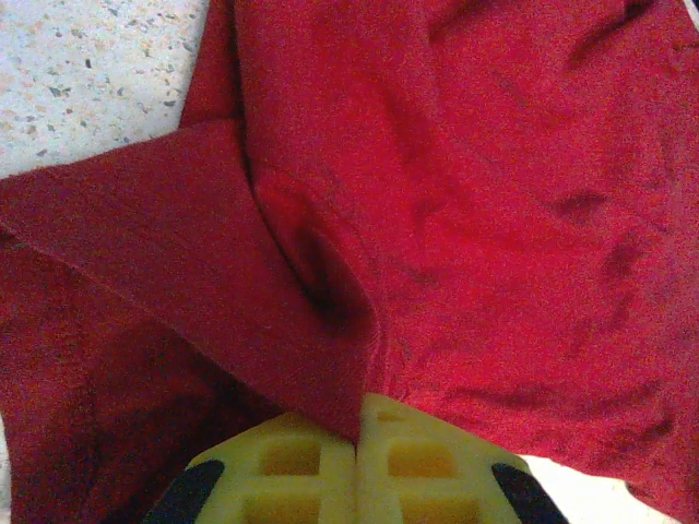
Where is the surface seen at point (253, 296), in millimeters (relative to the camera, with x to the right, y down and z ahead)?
(-32, 12, 141)

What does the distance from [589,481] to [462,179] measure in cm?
22.5

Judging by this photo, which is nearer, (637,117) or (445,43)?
(445,43)

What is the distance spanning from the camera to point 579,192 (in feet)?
0.953

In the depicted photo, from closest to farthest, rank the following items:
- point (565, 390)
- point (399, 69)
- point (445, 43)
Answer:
1. point (399, 69)
2. point (445, 43)
3. point (565, 390)

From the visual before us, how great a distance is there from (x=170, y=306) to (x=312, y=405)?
0.180ft

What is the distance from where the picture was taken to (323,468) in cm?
6.5

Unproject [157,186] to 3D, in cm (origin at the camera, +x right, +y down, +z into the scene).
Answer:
(-6.2, -2.4, 13.6)

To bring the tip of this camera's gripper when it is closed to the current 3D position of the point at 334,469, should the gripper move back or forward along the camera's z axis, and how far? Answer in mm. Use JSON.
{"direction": "back", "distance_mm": 31}

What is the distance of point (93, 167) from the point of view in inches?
5.05

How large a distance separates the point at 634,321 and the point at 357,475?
309 mm

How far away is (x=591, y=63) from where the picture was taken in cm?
30.1

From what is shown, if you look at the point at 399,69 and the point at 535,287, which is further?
the point at 535,287

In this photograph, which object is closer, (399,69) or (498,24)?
(399,69)

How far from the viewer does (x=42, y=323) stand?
0.425 ft

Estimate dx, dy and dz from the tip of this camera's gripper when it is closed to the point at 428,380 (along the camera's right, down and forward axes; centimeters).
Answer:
(3.7, 2.4, 11.5)

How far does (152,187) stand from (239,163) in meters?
0.036

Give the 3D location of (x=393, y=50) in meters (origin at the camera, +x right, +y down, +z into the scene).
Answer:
(0.020, -0.095, 0.191)

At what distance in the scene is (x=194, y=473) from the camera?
0.201 ft

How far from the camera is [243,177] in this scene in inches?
6.30

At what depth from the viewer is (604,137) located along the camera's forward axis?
314mm

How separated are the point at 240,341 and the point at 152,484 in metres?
0.062

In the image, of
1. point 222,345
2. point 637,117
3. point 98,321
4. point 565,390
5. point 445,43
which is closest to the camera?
point 222,345

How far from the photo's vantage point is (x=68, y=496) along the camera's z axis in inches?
5.03

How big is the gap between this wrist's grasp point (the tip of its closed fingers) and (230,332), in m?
0.047

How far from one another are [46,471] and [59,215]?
0.078 m

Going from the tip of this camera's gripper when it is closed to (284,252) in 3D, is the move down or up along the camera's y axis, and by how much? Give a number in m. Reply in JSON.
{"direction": "up", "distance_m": 0.038}
